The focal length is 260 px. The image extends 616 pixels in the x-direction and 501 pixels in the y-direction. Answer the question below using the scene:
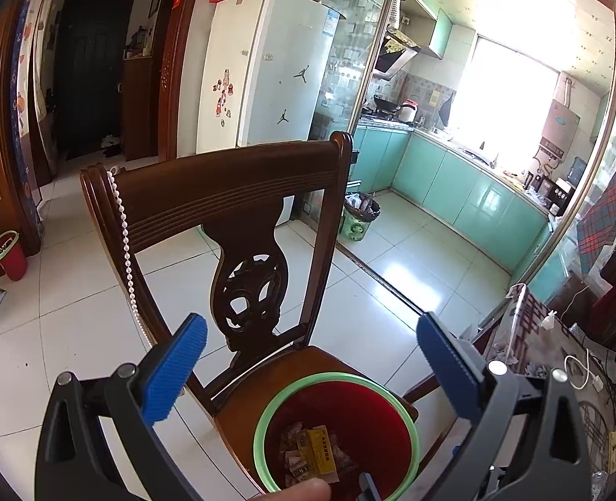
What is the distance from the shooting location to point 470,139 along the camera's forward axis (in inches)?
91.13

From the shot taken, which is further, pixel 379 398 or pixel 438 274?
pixel 438 274

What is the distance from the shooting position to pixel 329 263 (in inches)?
21.50

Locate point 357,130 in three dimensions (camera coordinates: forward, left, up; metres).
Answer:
(1.771, -0.371, 0.904)

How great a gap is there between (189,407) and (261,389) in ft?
1.712

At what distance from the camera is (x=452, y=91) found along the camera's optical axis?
224.3 centimetres

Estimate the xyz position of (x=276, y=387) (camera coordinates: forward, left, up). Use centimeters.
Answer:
(55.8, 7.7, -33.1)

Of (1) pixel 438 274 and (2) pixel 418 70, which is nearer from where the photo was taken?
(1) pixel 438 274

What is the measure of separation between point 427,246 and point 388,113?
1.381 meters

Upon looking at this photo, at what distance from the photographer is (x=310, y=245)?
172.1cm

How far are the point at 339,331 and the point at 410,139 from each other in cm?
217.5

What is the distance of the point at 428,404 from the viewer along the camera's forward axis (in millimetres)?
975

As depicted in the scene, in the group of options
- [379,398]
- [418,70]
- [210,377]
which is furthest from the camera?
[418,70]

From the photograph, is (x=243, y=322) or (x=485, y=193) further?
(x=485, y=193)

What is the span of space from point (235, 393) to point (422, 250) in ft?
6.163

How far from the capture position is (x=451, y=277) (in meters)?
1.782

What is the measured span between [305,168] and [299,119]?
1103mm

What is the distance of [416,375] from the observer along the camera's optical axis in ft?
3.628

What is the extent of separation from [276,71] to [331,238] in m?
0.986

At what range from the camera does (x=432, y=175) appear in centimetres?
239.0

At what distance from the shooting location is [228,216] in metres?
0.333

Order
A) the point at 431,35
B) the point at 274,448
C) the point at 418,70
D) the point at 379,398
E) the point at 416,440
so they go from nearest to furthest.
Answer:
the point at 416,440
the point at 379,398
the point at 274,448
the point at 431,35
the point at 418,70

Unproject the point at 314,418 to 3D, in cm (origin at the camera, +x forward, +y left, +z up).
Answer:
(45.7, -1.1, -35.2)
